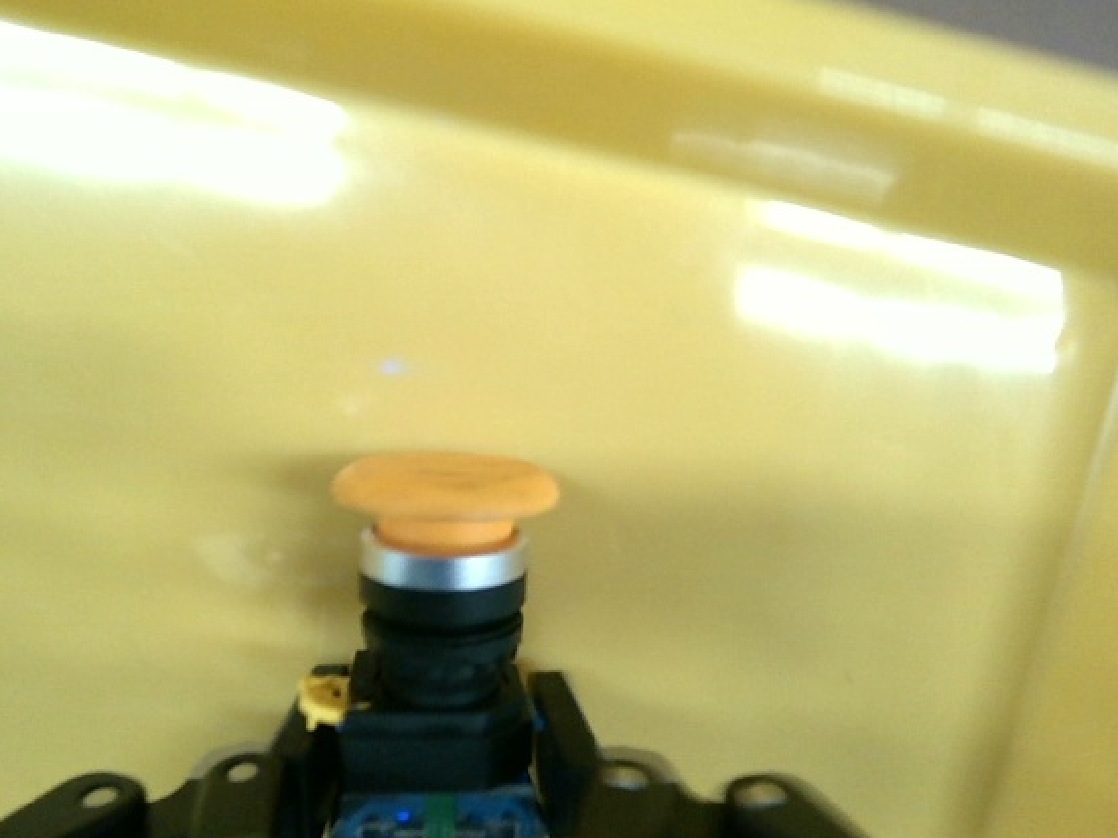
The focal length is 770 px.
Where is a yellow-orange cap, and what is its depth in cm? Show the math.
Location: (438, 503)
Edge pixels: (340, 503), (555, 503)
Span in pixels = 555 − 340 = 215 px
True span ≈ 4.0 cm
Depth = focal length × true span ÷ span in pixels = 770 × 4.0 ÷ 215 = 14.3 cm
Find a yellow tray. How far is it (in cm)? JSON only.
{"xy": [744, 253], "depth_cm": 15.3}
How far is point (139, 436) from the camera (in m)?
0.147
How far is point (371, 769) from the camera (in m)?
0.130
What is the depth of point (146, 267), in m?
0.143
